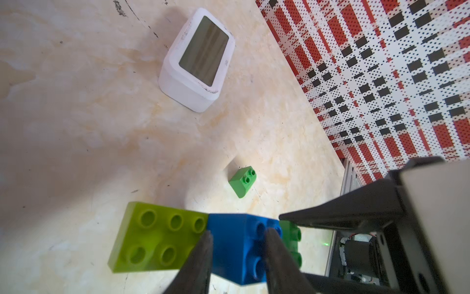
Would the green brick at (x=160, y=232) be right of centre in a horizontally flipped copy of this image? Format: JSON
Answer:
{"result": "yes"}
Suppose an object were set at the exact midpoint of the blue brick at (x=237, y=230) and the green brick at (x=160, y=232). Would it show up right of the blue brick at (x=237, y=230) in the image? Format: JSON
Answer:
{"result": "no"}
